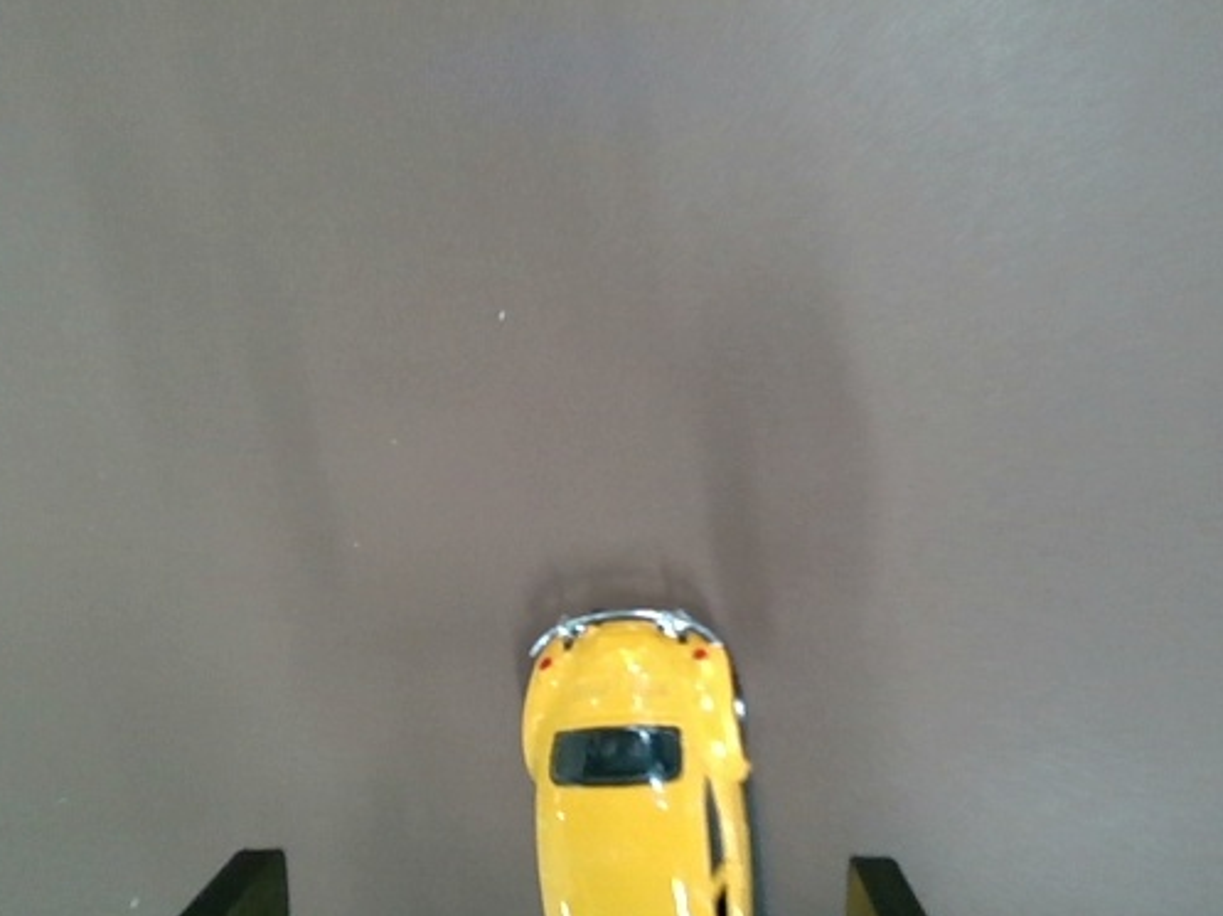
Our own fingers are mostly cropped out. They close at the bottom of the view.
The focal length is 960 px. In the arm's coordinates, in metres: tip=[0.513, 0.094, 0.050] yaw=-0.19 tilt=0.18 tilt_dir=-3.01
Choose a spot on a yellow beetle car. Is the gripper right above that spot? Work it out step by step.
Yellow beetle car: at (636, 759)
Spot straight below the gripper: (594, 833)
Offset right in the image ≈ 0.008 m
Offset up in the image ≈ 0.014 m
Image right, in the arm's axes = (cos(yaw), sin(yaw)) = (cos(-0.19), sin(-0.19)) = (0.982, -0.189)
Image up, in the arm's axes = (-sin(yaw), cos(yaw)) = (0.189, 0.982)
Move = offset right · image right + offset up · image up = 0.008 · (0.982, -0.189) + 0.014 · (0.189, 0.982) = (0.011, 0.012) m
Target = tip + move = (0.513, 0.094) + (0.011, 0.012) = (0.524, 0.106) m
Length of the move = √(0.011² + 0.012²) = 0.016 m
Lined up (within 0.02 m)? 0.016 < 0.02, so yes
